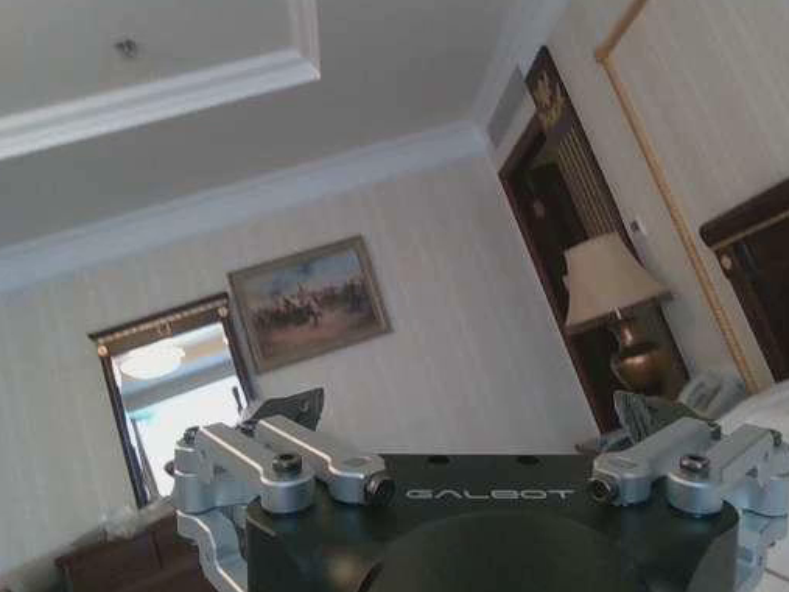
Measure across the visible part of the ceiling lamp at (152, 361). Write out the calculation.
Physical size ≈ 33.1 cm
Opposite edges: (121, 371), (184, 352)
Size in the image = √((184 − 121)² + (371 − 352)²) = 66 px
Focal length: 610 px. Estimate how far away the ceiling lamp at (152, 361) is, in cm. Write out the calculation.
Depth = focal length × physical size ÷ size in the image = 610 × 33.1 ÷ 66 = 305.9 cm
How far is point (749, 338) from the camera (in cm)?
201.6
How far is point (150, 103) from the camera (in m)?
2.619
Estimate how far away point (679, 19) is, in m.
1.896
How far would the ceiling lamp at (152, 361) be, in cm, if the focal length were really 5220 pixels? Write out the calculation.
Depth = focal length × physical size ÷ size in the image = 5220 × 33.1 ÷ 66 = 2617.9 cm
